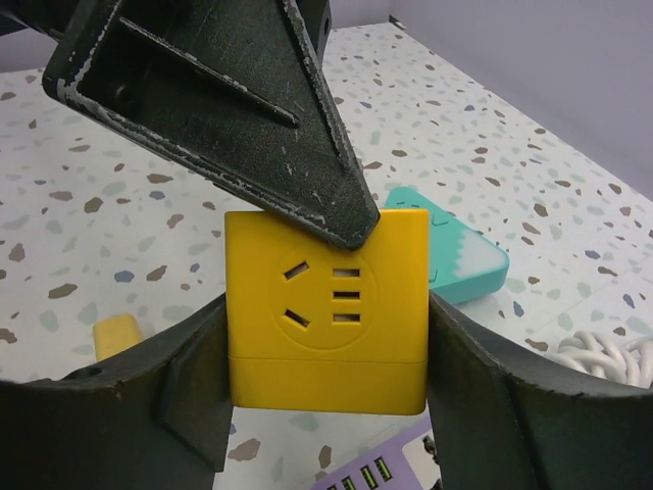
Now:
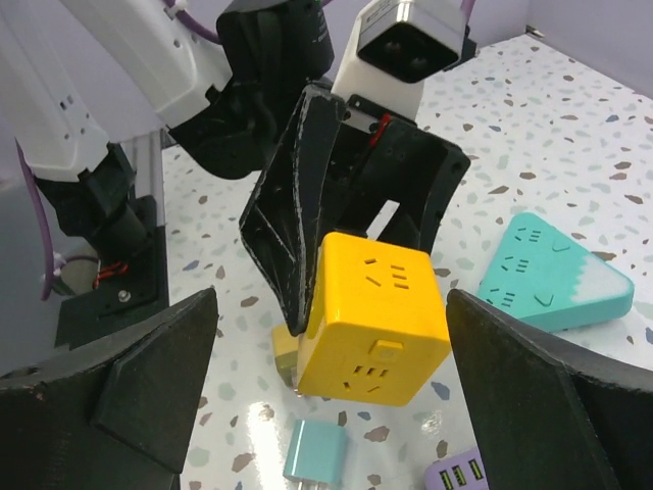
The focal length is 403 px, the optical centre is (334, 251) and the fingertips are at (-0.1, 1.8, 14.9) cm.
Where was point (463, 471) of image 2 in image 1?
[355, 481]
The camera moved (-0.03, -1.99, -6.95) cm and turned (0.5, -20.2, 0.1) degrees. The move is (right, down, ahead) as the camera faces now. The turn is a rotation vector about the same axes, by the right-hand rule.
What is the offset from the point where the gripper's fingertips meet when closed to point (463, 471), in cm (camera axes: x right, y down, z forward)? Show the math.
Same point in image 1: (355, 481)
Lens distortion: small
Corrected for the turn = (355, 481) rotated by (-0.5, 20.2, -0.1) degrees = (508, 506)
Shift in x = 508 − 463 = 45 px
Pixels from centre = 508 − 334 = 174 px
Depth = (focal length × move right − pixels from centre × move ahead) / shift = (403 × (-0.03) − 174 × (-6.95)) / 45 = (-12.09 − (-1209.3)) / 45 = 1197.21 / 45 = 26.6 cm
Right of the camera ≈ 8.7 cm
Down from the camera ≈ 14.7 cm
From the fingertips = (right, down, depth) − fingertips = (8.7, 14.7, 26.6) − (-0.1, 1.8, 14.9) = (8.8, 12.9, 11.7) cm
Would closing now pinch that exact spot? no
